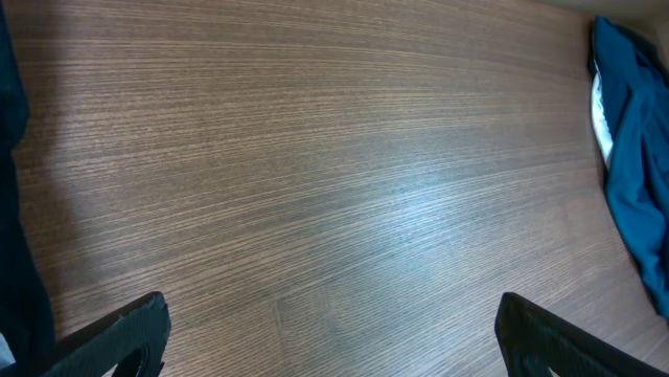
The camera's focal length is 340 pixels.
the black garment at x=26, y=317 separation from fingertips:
15.2 centimeters
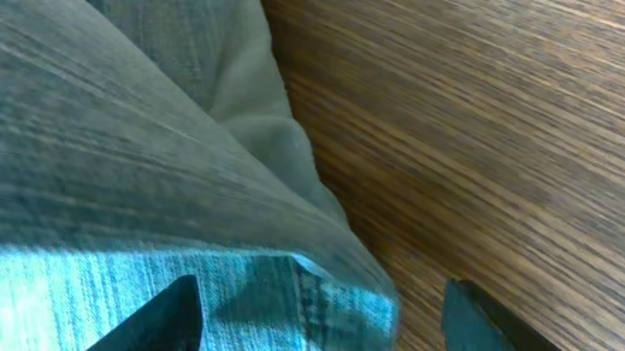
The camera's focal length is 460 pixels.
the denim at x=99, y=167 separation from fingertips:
5.3 centimeters
